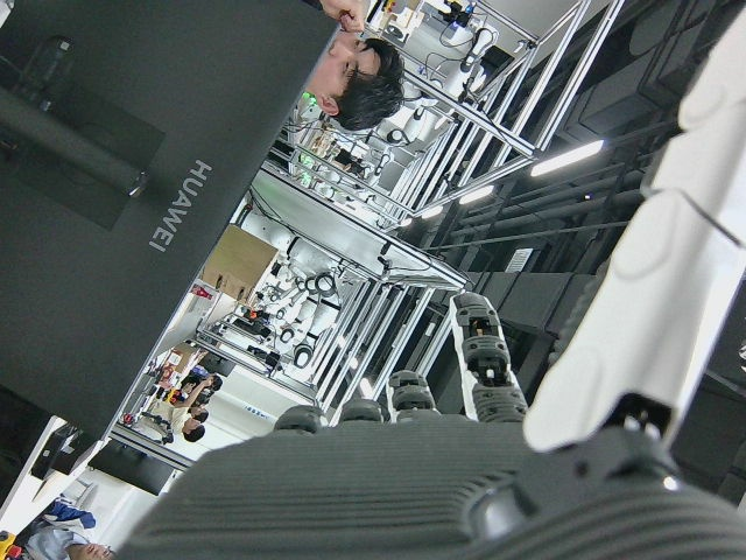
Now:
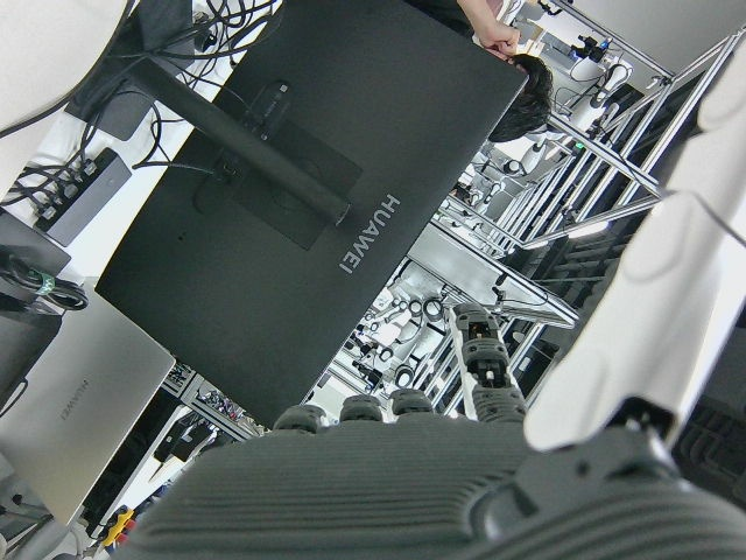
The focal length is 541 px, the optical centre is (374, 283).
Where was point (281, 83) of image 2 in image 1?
[61, 40]
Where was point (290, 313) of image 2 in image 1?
[99, 302]
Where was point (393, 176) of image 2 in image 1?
[201, 140]
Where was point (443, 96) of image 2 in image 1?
[248, 47]
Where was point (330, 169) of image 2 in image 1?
[128, 136]
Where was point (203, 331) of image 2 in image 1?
out of view
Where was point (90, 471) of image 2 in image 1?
out of view
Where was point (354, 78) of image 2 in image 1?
[147, 31]
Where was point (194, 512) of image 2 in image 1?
on the gripper
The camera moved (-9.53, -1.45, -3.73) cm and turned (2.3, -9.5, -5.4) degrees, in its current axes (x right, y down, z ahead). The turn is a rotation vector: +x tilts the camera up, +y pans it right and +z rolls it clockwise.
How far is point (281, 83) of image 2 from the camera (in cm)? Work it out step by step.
In image 1: (61, 40)
Lens distortion: small
Corrected for the turn = (61, 40) rotated by (-2.3, 9.5, 5.4) degrees = (196, 60)
Parallax in x = 196 - 281 = -85 px
Pixels from centre = 196 - 374 = -178 px
Depth = (focal length · move right - pixels from centre · move ahead) / parallax = (541 · (-9.53) - (-178) · (-3.73)) / (-85) = (-5155.73 - 663.94) / (-85) = -5819.67 / (-85) = 68.5 cm
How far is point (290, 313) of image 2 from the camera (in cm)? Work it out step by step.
In image 1: (99, 302)
Lens distortion: small
Corrected for the turn = (99, 302) rotated by (-2.3, 9.5, 5.4) degrees = (202, 302)
Parallax in x = 202 - 290 = -88 px
Pixels from centre = 202 - 374 = -172 px
Depth = (focal length · move right - pixels from centre · move ahead) / parallax = (541 · (-9.53) - (-172) · (-3.73)) / (-88) = (-5155.73 - 641.56) / (-88) = -5797.29 / (-88) = 65.9 cm
